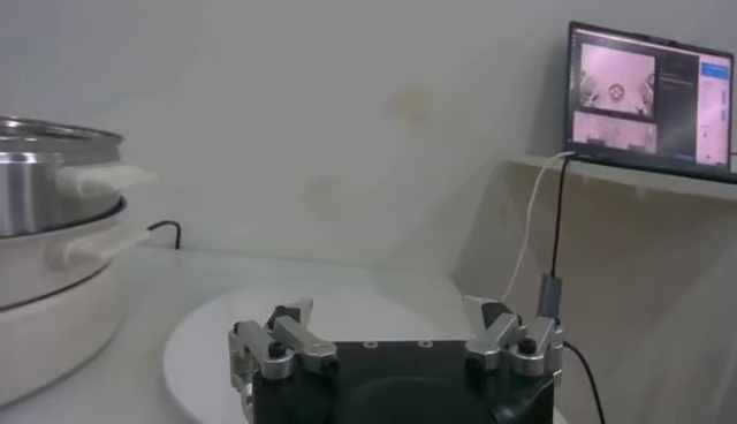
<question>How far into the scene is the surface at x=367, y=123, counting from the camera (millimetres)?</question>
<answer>727</answer>
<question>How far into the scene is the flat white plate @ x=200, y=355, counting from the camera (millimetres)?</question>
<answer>390</answer>
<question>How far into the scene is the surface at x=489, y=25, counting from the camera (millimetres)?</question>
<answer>721</answer>
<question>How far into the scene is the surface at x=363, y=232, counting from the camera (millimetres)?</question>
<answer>767</answer>
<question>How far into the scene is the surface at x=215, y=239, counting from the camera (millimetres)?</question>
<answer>730</answer>
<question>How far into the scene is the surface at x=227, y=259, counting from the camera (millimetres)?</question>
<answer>698</answer>
